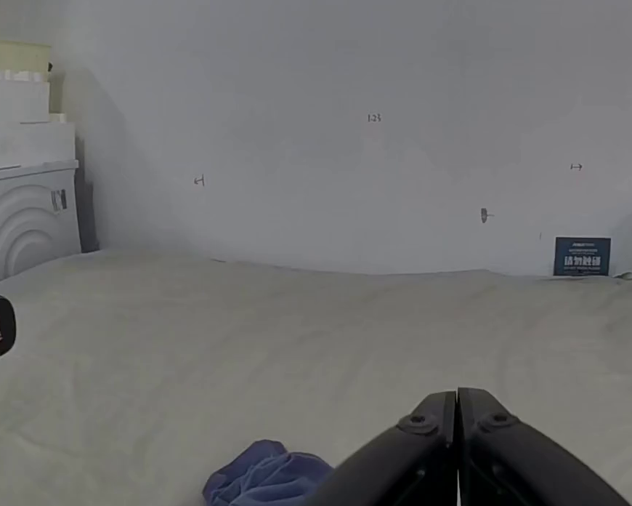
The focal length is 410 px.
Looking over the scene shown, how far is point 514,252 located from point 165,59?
55.28 inches

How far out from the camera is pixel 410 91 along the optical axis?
3.692 feet

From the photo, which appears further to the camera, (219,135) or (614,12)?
(219,135)

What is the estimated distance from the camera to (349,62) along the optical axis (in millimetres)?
1171

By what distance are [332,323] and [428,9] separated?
915 millimetres

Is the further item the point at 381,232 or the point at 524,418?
the point at 381,232

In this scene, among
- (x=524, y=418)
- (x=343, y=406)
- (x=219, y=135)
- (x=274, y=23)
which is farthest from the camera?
(x=219, y=135)

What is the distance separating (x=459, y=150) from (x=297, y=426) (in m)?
0.890

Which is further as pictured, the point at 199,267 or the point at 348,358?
the point at 199,267

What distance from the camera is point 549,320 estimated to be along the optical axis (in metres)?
0.757

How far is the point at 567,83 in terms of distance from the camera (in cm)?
94.5

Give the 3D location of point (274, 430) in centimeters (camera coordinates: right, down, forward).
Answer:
(-6.9, 23.9, 54.7)

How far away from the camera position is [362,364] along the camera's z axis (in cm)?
69.6

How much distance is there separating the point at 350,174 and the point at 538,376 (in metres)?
0.846

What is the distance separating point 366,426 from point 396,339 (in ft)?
0.890

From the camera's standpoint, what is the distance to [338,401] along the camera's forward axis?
60.1cm

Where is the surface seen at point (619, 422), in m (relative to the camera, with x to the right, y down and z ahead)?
(0.383, 0.245, 0.420)

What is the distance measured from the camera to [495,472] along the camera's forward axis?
0.231 ft

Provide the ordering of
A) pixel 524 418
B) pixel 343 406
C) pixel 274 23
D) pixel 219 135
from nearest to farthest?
1. pixel 524 418
2. pixel 343 406
3. pixel 274 23
4. pixel 219 135

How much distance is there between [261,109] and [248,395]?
0.959m

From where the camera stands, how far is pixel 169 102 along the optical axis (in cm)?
144.7

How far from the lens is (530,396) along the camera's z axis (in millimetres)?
530

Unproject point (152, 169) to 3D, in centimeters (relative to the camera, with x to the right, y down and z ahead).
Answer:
(-64.5, -29.5, 153.9)
